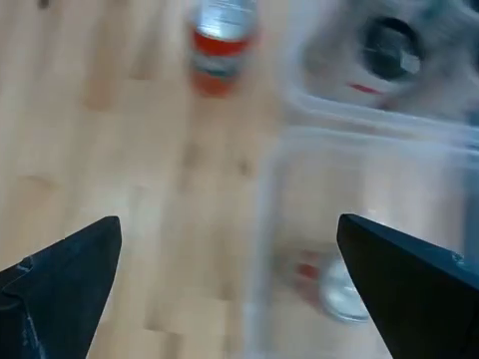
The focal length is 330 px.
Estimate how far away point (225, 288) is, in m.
0.368
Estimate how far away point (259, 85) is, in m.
0.401
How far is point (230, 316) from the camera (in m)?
0.364
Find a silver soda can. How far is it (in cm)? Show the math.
Position in the image: (373, 70)
Edge pixels: (348, 40), (388, 96)
Size in the image = √((388 − 348)² + (96 − 40)²) = 69 px
Real size ≈ 5.5 cm
Distance = focal length × real size / size in the image = 330 × 5.5 / 69 = 26.3 cm
